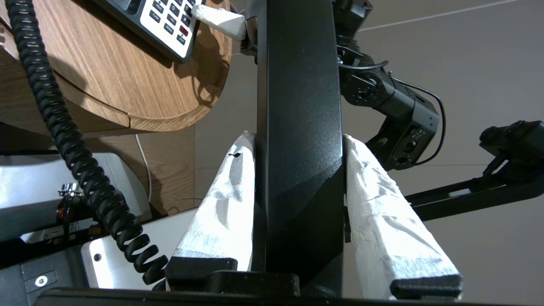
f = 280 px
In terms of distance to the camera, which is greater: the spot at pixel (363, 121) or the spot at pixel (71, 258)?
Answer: The spot at pixel (363, 121)
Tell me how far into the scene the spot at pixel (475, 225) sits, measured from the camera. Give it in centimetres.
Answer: Approx. 79.7 centimeters
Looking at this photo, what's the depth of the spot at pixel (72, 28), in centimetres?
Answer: Approx. 27.0 centimeters
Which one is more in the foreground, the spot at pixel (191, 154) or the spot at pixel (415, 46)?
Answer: The spot at pixel (415, 46)
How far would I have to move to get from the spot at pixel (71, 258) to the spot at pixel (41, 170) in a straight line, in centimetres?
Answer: Approx. 25.2 centimeters
